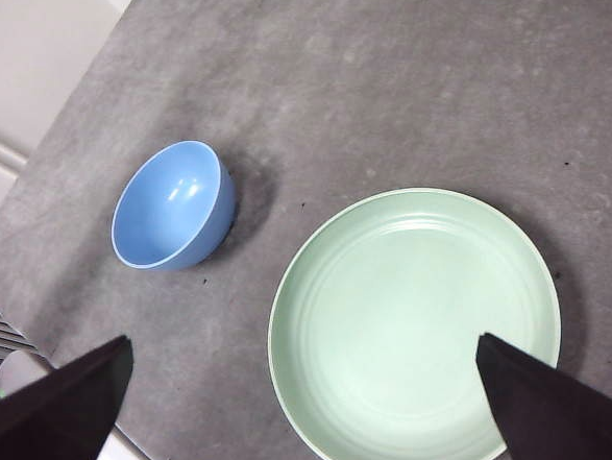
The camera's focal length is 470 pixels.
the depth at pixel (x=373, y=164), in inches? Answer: 16.2 inches
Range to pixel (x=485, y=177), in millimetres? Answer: 357 millimetres
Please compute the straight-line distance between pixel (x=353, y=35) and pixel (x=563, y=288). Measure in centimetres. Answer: 33.2 centimetres
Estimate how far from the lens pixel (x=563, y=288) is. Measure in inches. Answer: 11.8 inches
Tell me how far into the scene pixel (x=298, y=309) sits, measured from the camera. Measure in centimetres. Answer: 36.6 centimetres
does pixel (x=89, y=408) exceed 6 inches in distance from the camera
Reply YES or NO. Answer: NO
